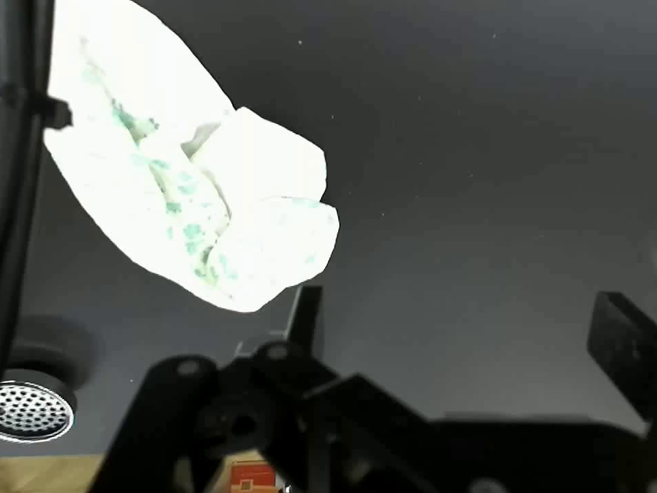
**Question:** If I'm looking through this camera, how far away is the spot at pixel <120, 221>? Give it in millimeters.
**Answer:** 369 mm

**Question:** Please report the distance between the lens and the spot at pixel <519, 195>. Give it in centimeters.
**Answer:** 45.4 cm

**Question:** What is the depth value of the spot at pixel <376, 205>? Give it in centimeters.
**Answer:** 44.6 cm

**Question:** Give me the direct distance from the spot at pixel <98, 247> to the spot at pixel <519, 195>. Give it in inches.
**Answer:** 14.8 in

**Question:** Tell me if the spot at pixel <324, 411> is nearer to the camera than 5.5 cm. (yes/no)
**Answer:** no

